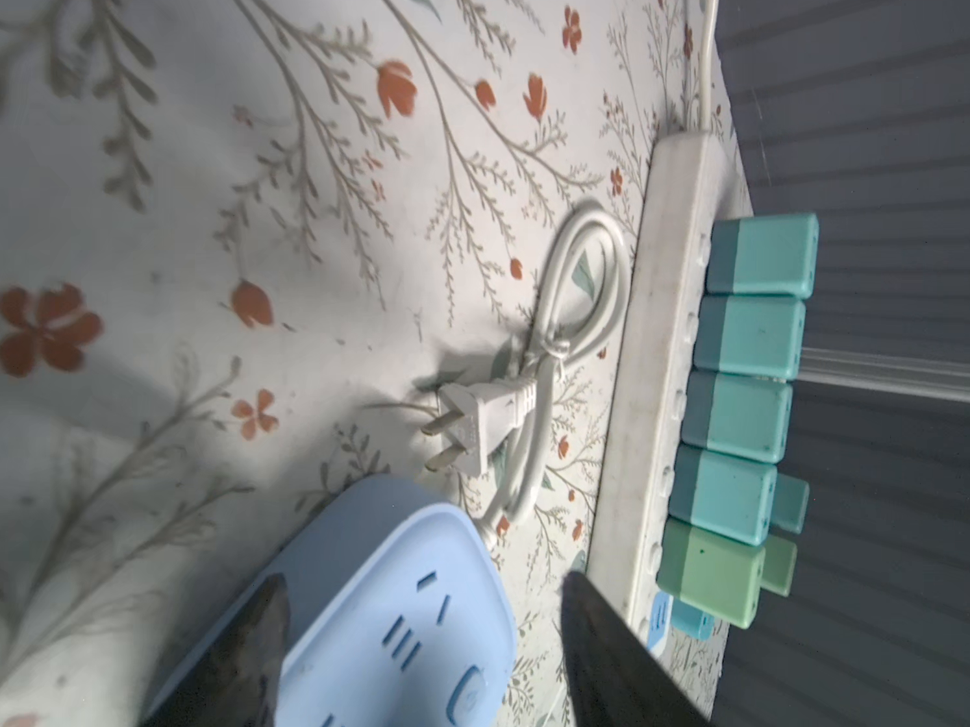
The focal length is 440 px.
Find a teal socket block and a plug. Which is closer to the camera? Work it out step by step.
Teal socket block: at (763, 249), depth ≈ 24.1 cm
Plug: at (486, 409), depth ≈ 15.2 cm
Depths: 15.2 < 24.1
Closer: plug
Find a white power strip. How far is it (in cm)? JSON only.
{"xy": [690, 176], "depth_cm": 24.4}
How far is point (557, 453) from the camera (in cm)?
22.5
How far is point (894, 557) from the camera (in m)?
0.604
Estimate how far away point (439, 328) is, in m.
0.154
